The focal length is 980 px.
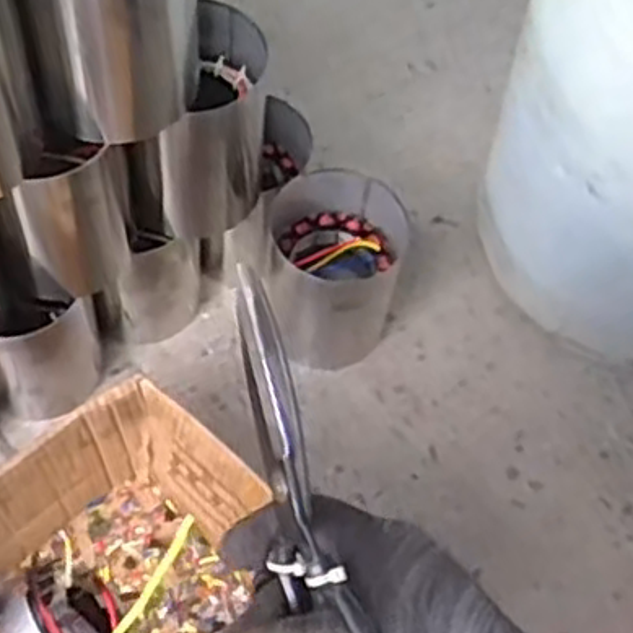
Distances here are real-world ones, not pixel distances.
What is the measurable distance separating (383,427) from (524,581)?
0.184m

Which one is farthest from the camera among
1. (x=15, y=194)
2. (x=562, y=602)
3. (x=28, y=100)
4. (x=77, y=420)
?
(x=562, y=602)

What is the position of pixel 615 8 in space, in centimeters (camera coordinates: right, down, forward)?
(20.1, -20.7, 65.8)

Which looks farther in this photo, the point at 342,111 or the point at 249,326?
the point at 342,111

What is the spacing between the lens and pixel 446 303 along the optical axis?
1.023m

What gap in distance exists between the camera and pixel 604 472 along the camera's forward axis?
94.1 cm

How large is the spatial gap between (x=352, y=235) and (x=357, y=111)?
0.865ft

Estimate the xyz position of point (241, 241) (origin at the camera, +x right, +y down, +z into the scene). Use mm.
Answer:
(-75, -75, 967)

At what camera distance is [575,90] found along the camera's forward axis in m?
0.735

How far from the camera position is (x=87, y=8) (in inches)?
23.56

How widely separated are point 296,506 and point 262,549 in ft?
0.114

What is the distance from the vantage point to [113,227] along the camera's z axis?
787 millimetres

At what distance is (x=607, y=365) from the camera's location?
974mm

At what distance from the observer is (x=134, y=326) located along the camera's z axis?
3.128ft

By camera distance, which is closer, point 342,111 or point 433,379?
point 433,379

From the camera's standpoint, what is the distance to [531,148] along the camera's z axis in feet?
2.697

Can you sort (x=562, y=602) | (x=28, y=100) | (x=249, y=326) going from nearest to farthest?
(x=249, y=326) < (x=28, y=100) < (x=562, y=602)

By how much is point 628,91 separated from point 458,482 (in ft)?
1.309

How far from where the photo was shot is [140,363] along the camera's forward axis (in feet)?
3.121

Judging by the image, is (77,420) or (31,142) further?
(77,420)

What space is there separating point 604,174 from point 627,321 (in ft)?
0.636

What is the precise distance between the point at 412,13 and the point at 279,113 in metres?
0.356

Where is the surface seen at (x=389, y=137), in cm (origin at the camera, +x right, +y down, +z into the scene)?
(8.4, -20.7, 112.3)
